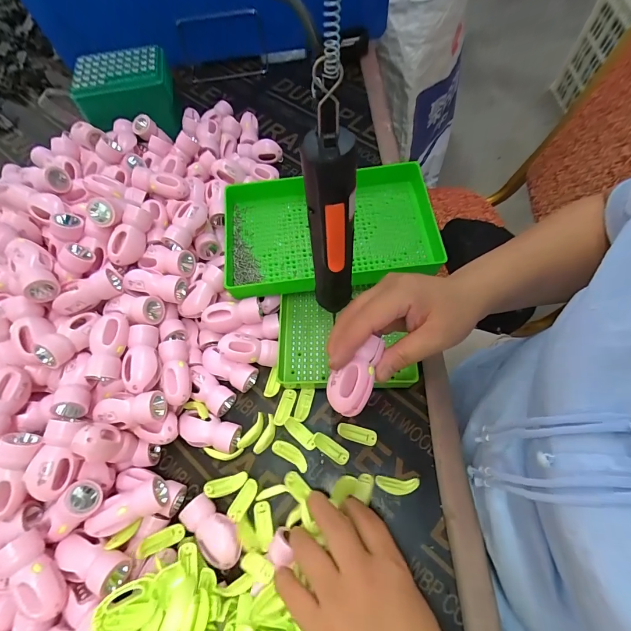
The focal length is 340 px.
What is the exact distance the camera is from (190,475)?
36.4cm

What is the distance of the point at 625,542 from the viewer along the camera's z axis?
173 millimetres

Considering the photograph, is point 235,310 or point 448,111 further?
point 448,111

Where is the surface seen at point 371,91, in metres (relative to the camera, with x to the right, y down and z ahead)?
(0.100, -0.403, 0.618)

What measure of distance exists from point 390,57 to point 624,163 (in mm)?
564

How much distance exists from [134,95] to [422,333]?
51.9 cm

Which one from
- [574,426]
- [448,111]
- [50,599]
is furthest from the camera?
[448,111]

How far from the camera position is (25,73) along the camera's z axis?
684 mm

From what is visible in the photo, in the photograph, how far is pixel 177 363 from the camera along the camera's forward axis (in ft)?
1.174

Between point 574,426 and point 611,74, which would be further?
point 611,74

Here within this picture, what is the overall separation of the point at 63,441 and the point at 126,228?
22.0cm

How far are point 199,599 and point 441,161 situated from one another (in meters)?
1.282

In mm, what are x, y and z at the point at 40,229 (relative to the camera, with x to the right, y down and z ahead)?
(-318, -100, 398)

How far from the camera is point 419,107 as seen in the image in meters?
0.863

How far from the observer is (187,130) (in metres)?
0.526

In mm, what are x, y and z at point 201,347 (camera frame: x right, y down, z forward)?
(-135, 37, 404)

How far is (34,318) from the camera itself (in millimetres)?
340

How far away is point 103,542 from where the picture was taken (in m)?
0.301

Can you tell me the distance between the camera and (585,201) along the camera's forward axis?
364 millimetres

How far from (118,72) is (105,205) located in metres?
0.272

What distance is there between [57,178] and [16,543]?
0.386 m

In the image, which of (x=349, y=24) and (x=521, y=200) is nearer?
(x=349, y=24)

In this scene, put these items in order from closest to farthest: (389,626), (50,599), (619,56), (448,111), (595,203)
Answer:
(389,626) → (50,599) → (595,203) → (619,56) → (448,111)
